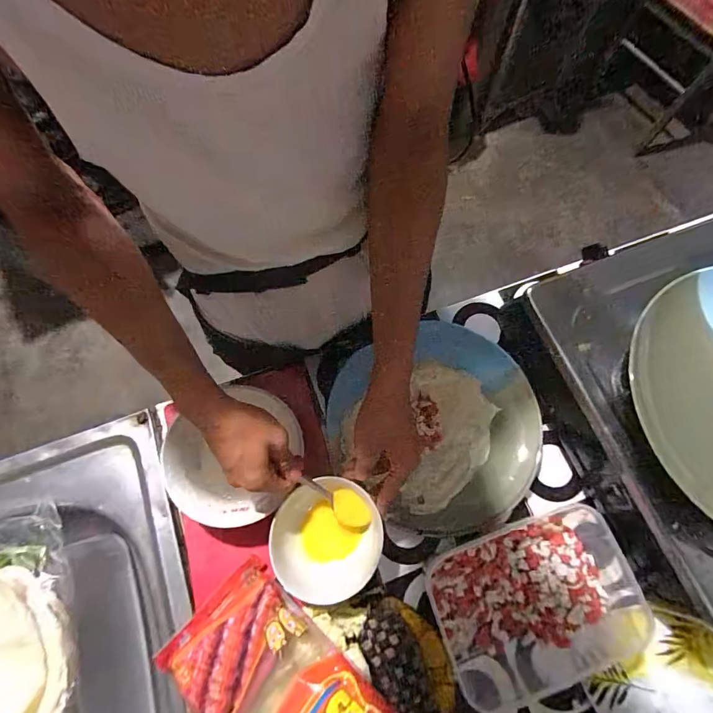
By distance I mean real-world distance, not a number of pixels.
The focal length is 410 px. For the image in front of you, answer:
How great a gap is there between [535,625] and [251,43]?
562mm

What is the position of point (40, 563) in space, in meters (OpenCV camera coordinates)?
(-0.330, 0.216, 0.426)

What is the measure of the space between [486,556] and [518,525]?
57 mm

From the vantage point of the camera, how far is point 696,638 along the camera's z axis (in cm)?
44.2

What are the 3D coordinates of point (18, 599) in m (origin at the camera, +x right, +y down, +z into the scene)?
(-0.325, 0.233, 0.393)

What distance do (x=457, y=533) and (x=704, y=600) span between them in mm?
224

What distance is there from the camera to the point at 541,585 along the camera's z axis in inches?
17.12

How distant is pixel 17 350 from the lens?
134.9cm

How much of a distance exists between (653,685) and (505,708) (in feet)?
0.52

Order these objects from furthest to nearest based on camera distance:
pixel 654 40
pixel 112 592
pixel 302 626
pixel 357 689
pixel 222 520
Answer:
pixel 654 40, pixel 112 592, pixel 222 520, pixel 302 626, pixel 357 689

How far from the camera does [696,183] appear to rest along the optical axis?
1536 mm

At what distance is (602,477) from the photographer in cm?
46.5

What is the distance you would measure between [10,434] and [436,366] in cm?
140.6

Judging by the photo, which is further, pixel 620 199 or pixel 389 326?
pixel 620 199

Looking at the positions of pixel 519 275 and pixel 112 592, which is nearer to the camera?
pixel 112 592

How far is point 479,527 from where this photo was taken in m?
0.48

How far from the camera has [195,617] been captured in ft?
1.42

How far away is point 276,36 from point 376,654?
53.9 cm

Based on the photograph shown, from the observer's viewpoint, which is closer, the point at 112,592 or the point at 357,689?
the point at 357,689

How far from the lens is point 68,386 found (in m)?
1.33

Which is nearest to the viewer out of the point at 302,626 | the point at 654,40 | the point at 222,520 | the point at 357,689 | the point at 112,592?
the point at 357,689

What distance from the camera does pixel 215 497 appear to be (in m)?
0.46

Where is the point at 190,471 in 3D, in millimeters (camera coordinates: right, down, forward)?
(-191, 132, 472)
